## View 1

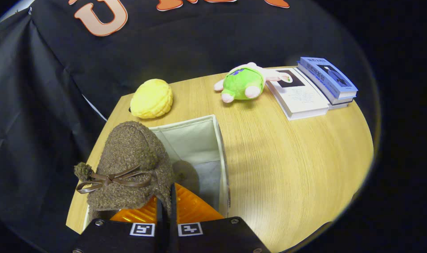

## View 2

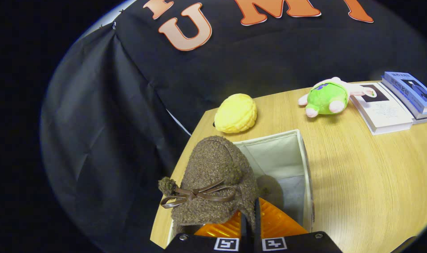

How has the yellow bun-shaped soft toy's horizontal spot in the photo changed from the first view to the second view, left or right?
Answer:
right
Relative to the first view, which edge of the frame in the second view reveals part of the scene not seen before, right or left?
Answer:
left
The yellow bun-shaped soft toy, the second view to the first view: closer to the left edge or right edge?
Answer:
left edge
